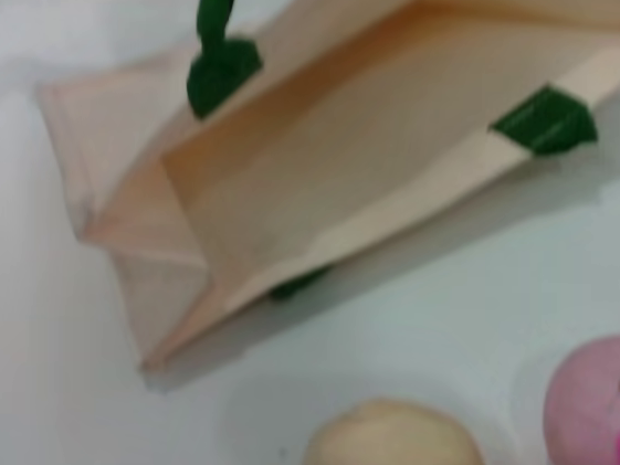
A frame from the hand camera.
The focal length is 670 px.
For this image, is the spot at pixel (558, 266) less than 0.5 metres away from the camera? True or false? true
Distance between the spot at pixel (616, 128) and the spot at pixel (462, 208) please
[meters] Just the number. 0.100
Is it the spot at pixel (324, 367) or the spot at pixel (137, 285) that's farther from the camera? spot at pixel (137, 285)
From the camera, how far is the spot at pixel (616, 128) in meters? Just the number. 0.362
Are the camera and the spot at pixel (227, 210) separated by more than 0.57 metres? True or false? false
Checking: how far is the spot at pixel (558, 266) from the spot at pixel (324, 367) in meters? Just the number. 0.116
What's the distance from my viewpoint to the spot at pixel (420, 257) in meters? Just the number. 0.323
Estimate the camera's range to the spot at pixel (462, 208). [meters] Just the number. 0.341
